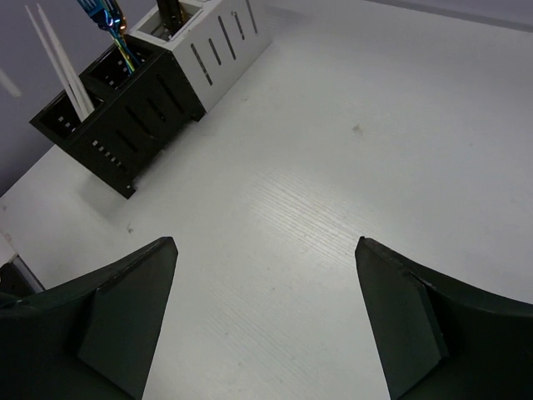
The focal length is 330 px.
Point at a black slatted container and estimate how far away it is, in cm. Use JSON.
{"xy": [143, 107], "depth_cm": 45.1}
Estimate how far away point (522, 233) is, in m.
0.343
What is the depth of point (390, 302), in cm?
10.6
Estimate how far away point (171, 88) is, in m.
0.469
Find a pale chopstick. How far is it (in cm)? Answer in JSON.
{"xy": [69, 92], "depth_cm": 44.1}
